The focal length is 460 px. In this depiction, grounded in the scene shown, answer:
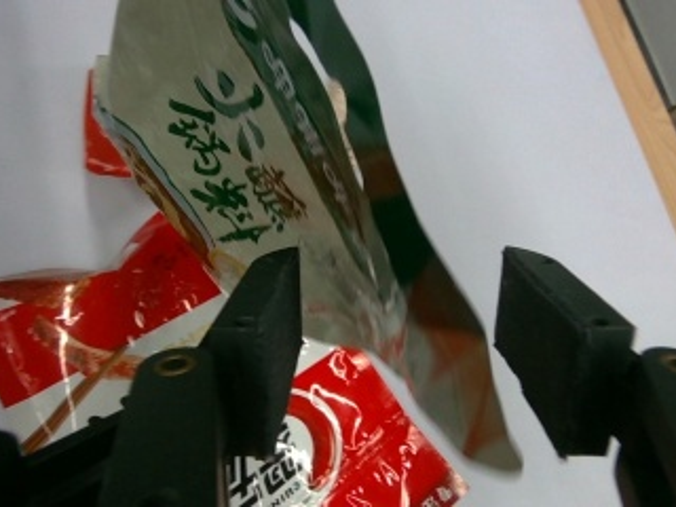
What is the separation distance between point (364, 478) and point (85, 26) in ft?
0.989

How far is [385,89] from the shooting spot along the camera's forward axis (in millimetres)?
324

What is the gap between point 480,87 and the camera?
1.147 feet

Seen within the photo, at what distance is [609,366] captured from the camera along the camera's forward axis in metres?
0.069

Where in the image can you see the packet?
(265, 159)

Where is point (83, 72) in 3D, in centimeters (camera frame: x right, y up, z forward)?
(-14.5, 10.3, 26.9)

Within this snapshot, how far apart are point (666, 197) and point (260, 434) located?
45.7cm

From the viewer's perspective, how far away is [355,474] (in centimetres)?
23.6

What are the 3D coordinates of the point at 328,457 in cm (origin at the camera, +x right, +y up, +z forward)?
(-0.4, -10.5, 23.6)

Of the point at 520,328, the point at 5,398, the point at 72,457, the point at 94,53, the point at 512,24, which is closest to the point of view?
the point at 72,457

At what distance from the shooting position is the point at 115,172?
230mm

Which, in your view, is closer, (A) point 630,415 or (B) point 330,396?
(A) point 630,415

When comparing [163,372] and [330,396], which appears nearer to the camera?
[163,372]

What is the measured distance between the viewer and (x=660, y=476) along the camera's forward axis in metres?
0.058

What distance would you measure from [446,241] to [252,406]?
24.6 cm

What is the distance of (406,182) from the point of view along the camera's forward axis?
306mm

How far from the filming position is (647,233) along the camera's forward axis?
1.165 feet

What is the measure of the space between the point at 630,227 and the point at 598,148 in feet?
0.227
